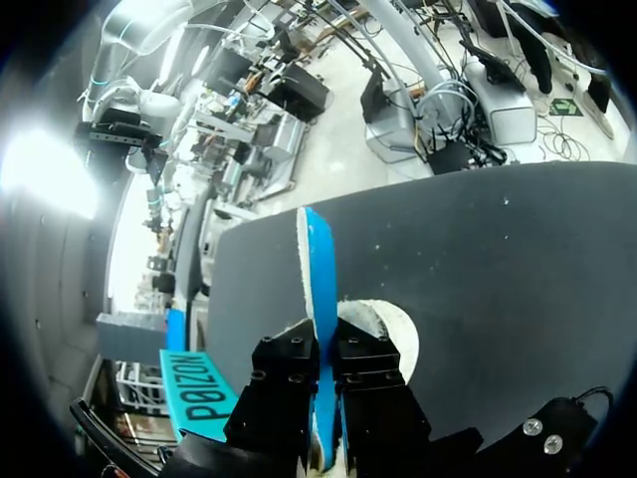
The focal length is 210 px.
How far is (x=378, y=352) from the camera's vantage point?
7.8cm

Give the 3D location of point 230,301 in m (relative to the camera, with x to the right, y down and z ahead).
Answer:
(-0.215, 0.128, 0.433)

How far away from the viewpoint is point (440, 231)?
6.21 inches

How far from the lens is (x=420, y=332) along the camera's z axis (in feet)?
0.489

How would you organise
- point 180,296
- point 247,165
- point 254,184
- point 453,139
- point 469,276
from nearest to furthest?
point 469,276 → point 453,139 → point 180,296 → point 247,165 → point 254,184

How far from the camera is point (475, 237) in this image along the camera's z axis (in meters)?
0.134

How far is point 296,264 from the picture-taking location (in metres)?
0.286

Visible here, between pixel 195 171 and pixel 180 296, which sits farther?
pixel 195 171

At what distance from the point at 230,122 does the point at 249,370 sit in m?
2.137

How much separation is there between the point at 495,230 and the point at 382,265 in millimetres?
107

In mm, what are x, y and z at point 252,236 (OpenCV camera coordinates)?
(-149, -18, 415)

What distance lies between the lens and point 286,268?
0.984 feet

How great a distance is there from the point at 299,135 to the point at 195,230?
1292 mm

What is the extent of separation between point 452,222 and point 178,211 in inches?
188.21

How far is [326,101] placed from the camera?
71.09 inches

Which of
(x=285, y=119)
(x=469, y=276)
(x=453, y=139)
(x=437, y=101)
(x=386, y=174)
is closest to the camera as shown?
(x=469, y=276)

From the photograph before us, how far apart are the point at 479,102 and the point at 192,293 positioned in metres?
1.697

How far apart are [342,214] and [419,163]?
834mm

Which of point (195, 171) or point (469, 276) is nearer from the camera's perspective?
point (469, 276)

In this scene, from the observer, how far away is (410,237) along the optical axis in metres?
0.177

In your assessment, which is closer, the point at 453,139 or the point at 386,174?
the point at 453,139

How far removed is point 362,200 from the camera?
228 mm

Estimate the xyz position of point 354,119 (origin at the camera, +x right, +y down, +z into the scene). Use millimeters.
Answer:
(233, -984, 1425)
